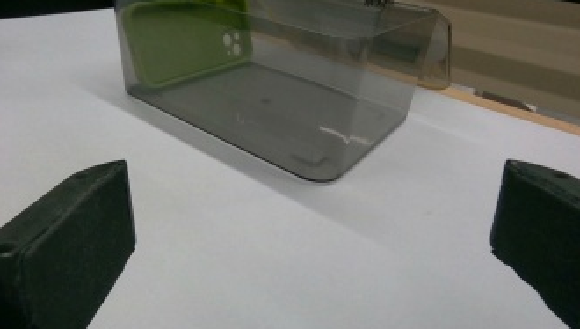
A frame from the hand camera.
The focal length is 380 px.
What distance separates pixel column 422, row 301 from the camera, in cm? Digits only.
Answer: 18.5
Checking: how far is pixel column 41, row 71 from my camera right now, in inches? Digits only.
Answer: 14.5
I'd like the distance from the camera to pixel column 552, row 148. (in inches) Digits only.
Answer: 13.4
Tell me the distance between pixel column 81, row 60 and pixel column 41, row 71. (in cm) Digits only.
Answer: 4.6
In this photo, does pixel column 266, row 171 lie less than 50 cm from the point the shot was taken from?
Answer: yes
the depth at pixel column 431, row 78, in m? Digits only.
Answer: 0.425
